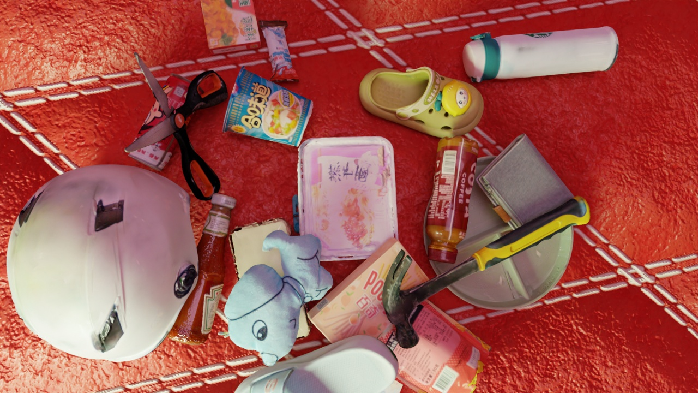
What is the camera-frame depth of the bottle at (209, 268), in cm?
69.6
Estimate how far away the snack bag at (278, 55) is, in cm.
75.6
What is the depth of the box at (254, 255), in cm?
69.2
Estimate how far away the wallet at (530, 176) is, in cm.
72.7
